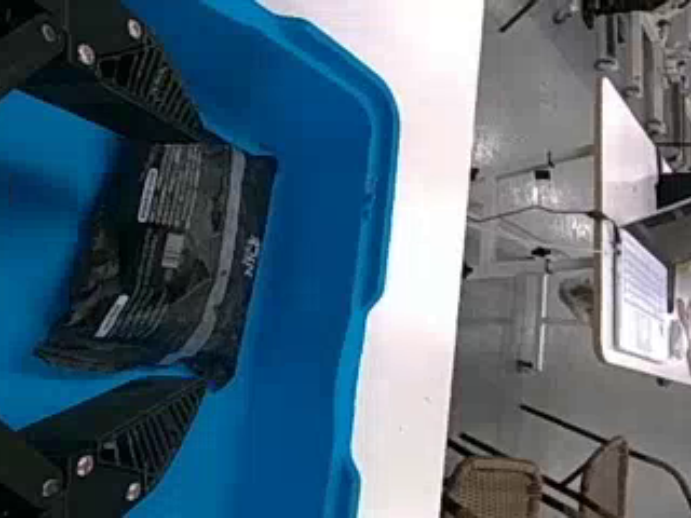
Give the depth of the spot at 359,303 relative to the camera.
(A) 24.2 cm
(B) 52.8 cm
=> (A)
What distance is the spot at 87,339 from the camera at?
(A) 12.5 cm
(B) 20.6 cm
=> (B)
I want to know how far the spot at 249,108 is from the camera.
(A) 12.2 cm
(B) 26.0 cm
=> (B)
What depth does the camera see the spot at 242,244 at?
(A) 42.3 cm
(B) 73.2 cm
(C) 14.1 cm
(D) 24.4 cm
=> (D)
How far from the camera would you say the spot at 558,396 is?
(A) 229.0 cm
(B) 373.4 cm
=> (A)
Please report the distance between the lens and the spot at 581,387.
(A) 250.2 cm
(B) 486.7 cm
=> (A)
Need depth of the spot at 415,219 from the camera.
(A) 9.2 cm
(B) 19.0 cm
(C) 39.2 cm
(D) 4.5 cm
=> (C)
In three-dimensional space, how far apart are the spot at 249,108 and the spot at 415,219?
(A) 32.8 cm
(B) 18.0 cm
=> (B)
